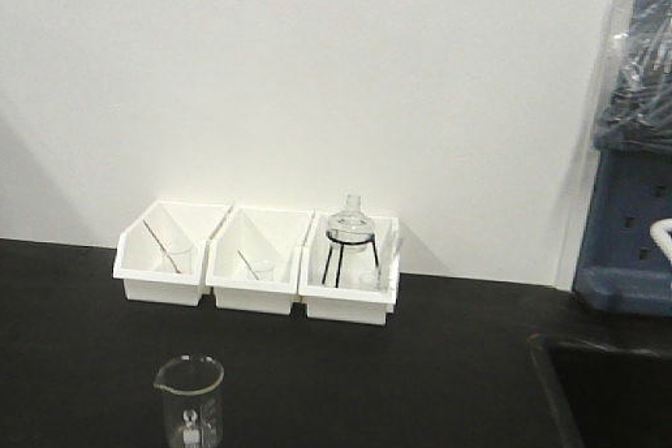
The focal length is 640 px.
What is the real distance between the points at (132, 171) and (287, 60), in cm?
36.5
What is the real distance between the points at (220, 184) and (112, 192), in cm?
22.0
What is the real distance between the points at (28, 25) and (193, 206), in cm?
44.6
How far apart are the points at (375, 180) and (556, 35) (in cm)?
35.8
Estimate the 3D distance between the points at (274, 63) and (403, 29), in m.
0.22
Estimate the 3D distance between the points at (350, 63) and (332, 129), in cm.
11.5
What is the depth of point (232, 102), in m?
1.15
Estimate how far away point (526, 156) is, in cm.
109.0
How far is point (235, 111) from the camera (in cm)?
115.4
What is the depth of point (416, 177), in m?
1.13
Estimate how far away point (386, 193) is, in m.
1.15
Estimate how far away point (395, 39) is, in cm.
105.4
